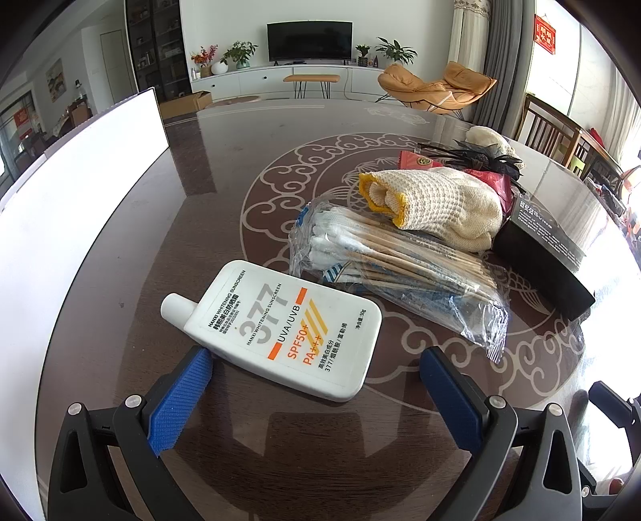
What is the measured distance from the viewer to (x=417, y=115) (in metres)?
0.371

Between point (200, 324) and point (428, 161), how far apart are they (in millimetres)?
218

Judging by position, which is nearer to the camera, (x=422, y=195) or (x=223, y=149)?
(x=422, y=195)

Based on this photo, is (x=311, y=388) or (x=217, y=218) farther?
(x=217, y=218)

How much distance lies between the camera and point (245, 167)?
0.227 metres

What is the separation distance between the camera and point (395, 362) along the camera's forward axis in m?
0.116

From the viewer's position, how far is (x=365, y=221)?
5.53 inches

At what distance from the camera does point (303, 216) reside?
13.7 cm

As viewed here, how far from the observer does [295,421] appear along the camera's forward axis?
0.100 m

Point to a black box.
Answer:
(549, 257)

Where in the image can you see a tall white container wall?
(80,180)

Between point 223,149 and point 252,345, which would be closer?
point 252,345

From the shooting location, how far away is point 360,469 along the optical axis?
8.5 centimetres

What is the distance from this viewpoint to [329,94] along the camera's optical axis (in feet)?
6.404

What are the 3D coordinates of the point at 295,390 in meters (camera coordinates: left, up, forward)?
(0.009, -0.053, 0.108)

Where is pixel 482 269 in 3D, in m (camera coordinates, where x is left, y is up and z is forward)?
(-0.114, 0.006, 0.140)

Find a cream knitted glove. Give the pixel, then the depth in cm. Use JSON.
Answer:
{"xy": [441, 209], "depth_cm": 13.3}

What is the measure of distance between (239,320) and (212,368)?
0.030 metres

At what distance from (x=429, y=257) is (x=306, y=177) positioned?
0.451 ft

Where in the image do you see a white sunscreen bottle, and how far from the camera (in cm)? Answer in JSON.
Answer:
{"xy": [281, 325], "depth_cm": 11.1}

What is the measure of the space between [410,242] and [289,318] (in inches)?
3.26
